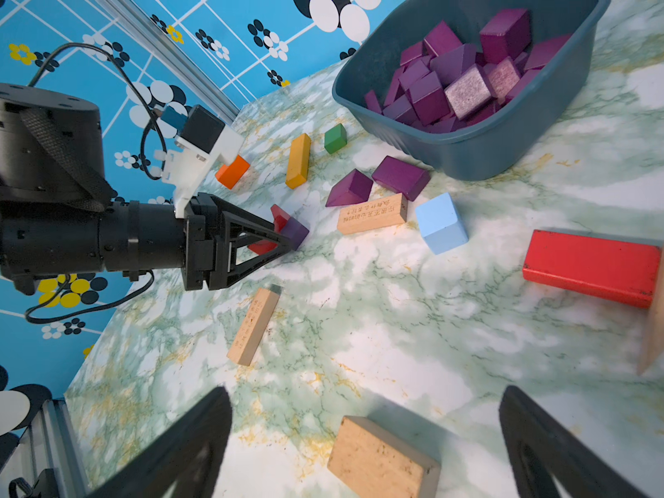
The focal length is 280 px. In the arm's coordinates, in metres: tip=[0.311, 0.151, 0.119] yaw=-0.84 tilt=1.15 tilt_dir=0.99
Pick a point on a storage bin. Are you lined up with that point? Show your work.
Storage bin: pixel (482, 145)
Going straight down, the gripper lands at: (447, 428)
Offset right in the picture ≈ 0.066 m
Offset up in the picture ≈ 0.154 m
Picture right, in the arm's axes = (cos(yaw), sin(yaw)) = (cos(-0.84), sin(-0.84)) = (0.667, -0.745)
Picture up, in the arm's axes = (-sin(yaw), cos(yaw)) = (0.745, 0.667)
Move = offset right × picture right + offset up × picture up = 0.066 × (0.667, -0.745) + 0.154 × (0.745, 0.667) = (0.159, 0.054) m
Goal = tip + move = (0.311, 0.151) + (0.159, 0.054) = (0.470, 0.205) m
Distance to move = √(0.159² + 0.054²) = 0.168 m
Lined up (within 0.02 m)? 0.168 ≥ 0.02, so no
